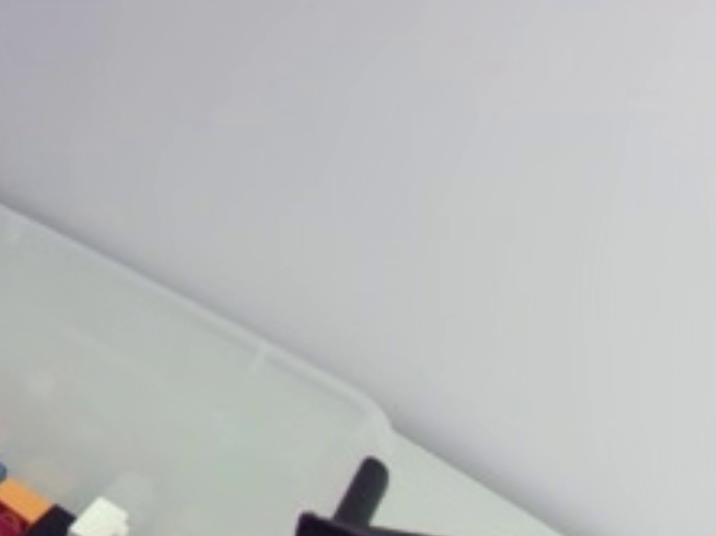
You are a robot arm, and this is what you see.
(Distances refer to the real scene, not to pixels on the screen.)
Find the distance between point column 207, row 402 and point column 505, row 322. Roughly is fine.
12 inches
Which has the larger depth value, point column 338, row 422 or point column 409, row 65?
Point column 409, row 65
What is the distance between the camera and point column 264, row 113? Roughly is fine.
23 inches
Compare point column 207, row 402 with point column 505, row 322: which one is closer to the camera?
Point column 207, row 402
